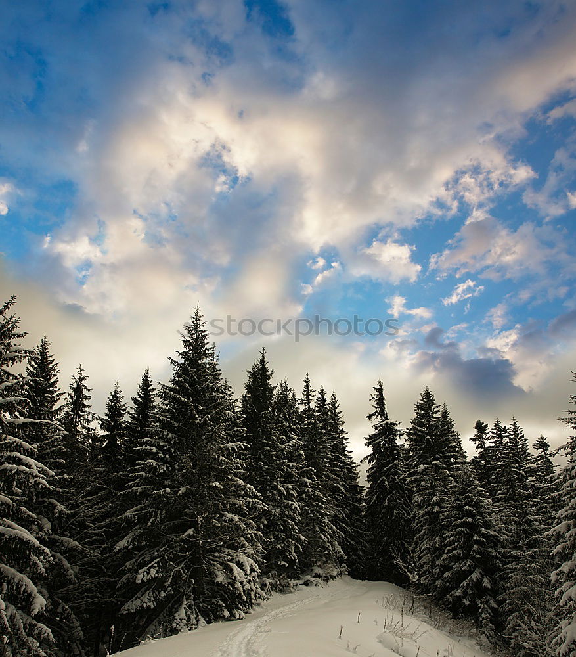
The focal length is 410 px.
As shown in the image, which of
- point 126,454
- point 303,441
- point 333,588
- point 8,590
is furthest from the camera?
point 303,441

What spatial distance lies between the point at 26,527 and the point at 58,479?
95.1 inches

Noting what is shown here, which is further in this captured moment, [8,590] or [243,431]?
[243,431]

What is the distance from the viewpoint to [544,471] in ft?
128

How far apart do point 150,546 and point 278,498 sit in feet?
35.6

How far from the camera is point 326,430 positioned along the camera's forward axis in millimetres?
40031

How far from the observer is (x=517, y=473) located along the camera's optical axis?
95.9 feet

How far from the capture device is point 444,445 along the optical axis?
34219mm

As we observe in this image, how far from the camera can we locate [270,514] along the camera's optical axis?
88.7ft

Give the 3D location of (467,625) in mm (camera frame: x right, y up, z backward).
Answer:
(9899, -16311, -22500)

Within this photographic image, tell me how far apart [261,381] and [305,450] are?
10.5m

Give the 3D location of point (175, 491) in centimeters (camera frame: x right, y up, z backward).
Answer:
(-501, -725, -1823)

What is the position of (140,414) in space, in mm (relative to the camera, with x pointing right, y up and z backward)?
(-10014, -5879, -27844)

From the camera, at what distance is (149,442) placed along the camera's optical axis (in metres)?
19.2

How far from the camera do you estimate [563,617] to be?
53.3 ft

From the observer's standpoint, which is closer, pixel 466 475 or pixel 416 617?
pixel 416 617

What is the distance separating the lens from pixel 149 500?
18219 millimetres

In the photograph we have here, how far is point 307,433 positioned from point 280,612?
19.3 m

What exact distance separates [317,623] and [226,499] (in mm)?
6682

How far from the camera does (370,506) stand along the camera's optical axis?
34656mm

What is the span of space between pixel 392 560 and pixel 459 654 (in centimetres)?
1726

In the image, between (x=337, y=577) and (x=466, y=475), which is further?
(x=337, y=577)

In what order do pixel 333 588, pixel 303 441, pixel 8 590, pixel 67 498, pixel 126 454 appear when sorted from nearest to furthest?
pixel 8 590 → pixel 67 498 → pixel 126 454 → pixel 333 588 → pixel 303 441
